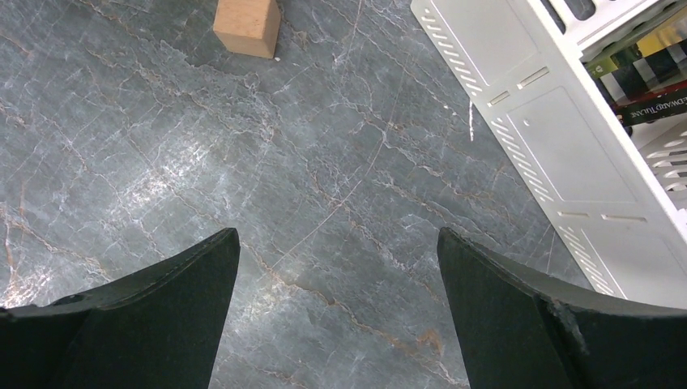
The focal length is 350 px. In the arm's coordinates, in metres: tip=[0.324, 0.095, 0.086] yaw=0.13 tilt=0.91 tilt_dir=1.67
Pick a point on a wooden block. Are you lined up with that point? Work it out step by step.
Wooden block: pixel (246, 18)
Spot straight below the gripper: (335, 224)
Error right in the image ≈ -0.051 m
Error up in the image ≈ 0.120 m
Image right, in the arm's axes = (cos(yaw), sin(yaw)) = (cos(0.13), sin(0.13)) = (0.992, 0.130)
Image up, in the arm's axes = (-sin(yaw), cos(yaw)) = (-0.130, 0.992)
Move = error right × image right + error up × image up = -0.051 × (0.992, 0.130) + 0.120 × (-0.130, 0.992) = (-0.066, 0.112) m
Target = tip + move = (0.324, 0.095) + (-0.066, 0.112) = (0.258, 0.207) m
Distance to move = √((-0.066)² + 0.112²) = 0.130 m
Lined up (within 0.02 m)? 0.130 ≥ 0.02, so no
